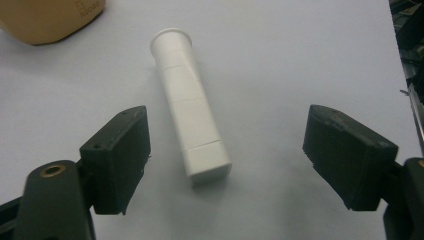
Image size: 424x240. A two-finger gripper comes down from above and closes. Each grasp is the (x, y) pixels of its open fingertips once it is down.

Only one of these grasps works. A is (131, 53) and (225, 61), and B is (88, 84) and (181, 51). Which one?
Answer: A

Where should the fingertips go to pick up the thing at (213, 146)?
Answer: [[148, 116], [224, 99]]

